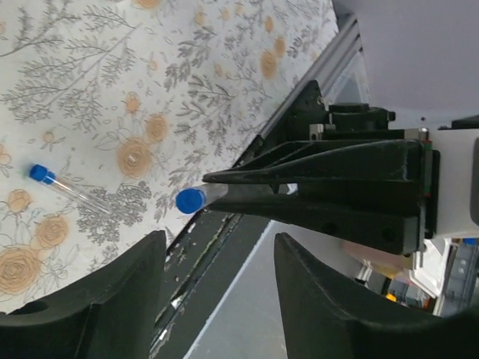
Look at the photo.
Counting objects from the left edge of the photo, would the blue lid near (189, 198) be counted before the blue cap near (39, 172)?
no

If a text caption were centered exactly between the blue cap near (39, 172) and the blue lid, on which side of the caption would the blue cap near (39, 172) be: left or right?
left

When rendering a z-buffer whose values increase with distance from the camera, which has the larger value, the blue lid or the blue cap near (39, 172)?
the blue cap

